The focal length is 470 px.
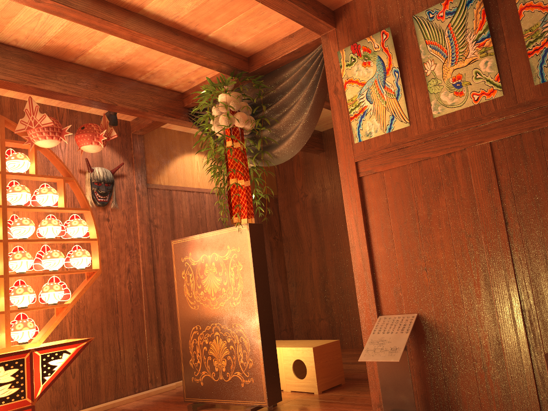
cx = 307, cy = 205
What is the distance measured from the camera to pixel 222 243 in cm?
334

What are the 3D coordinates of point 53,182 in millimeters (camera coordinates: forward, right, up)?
(3889, -2087, 187)

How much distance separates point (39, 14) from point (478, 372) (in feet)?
10.4

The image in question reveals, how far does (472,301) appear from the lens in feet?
8.16

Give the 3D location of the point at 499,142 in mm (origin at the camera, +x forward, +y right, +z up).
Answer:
(2437, 989, 324)

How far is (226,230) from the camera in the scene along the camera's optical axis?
333 centimetres

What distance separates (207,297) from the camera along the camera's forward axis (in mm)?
3398

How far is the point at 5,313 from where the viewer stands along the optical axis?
9.49 ft

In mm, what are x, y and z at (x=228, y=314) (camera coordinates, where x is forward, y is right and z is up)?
(3276, -546, -754)

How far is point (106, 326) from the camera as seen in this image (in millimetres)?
4009

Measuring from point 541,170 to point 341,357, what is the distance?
2.11 meters

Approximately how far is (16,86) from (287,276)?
3.67 metres

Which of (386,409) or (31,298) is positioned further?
(31,298)

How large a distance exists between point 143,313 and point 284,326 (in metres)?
1.92

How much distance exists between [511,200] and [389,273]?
802 millimetres

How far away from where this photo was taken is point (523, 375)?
231 cm

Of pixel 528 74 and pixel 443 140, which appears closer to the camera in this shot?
pixel 528 74

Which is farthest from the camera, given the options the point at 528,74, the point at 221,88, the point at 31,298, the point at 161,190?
the point at 161,190

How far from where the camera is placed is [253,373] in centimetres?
312

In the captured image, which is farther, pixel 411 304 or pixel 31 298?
pixel 31 298

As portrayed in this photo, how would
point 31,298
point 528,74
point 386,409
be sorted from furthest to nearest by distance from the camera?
point 31,298
point 386,409
point 528,74

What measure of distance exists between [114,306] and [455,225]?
9.87 ft

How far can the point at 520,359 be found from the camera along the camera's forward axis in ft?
7.62
